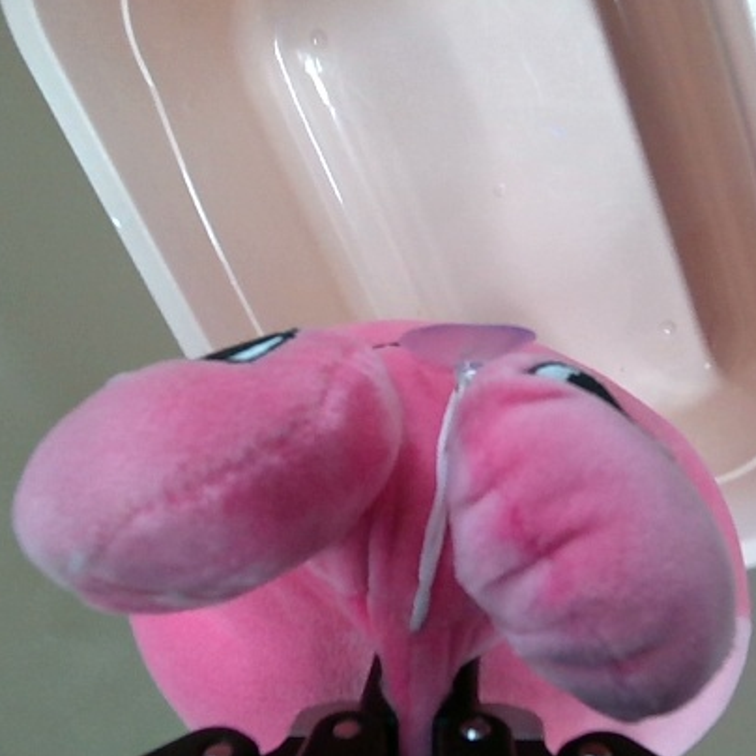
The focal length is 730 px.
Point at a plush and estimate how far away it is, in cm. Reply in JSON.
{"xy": [296, 504], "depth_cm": 10.9}
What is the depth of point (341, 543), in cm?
12.8
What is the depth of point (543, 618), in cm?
10.1
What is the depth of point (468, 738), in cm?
11.5
